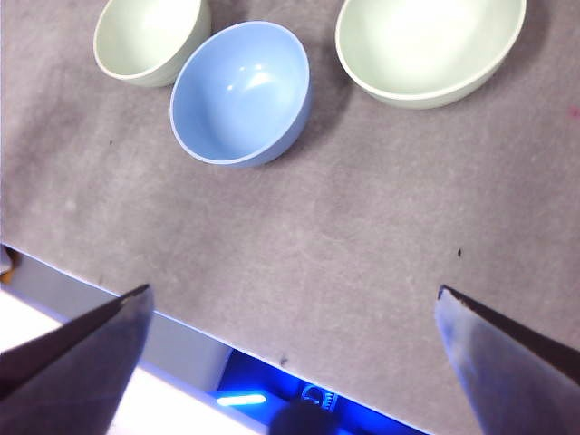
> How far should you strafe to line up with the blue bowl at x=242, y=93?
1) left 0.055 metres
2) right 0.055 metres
1
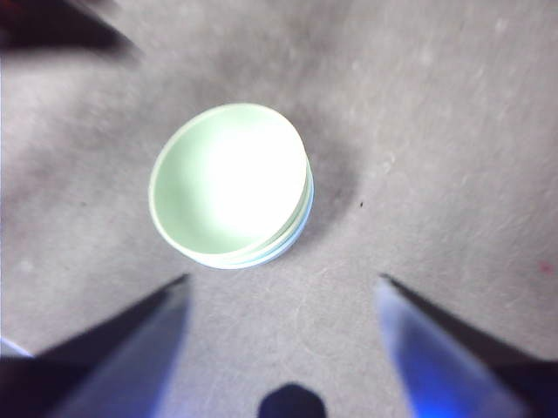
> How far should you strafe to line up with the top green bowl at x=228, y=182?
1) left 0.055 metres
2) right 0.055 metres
1
